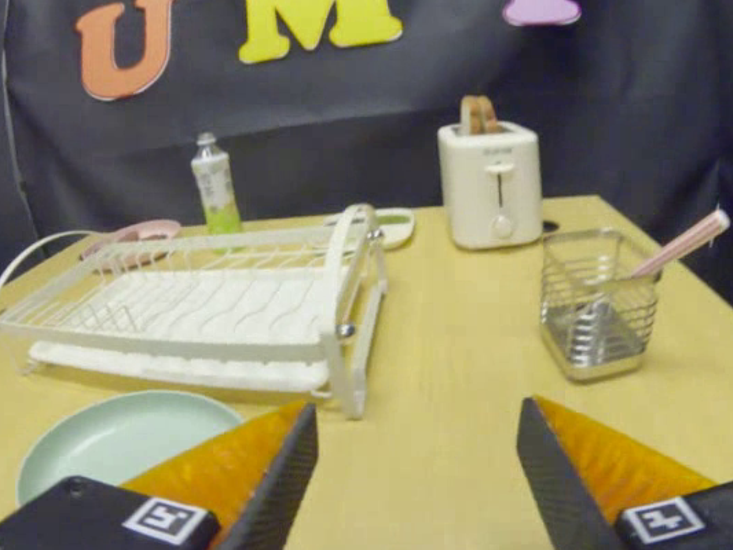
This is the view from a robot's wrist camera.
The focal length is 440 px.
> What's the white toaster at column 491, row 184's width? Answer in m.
0.126
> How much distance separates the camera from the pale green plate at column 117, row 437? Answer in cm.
24.0
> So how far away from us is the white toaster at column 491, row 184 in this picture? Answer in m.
0.550
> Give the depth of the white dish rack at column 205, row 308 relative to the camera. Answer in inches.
17.5
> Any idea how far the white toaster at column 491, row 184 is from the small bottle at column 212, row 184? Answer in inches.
16.3
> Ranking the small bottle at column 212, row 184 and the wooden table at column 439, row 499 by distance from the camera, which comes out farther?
small bottle
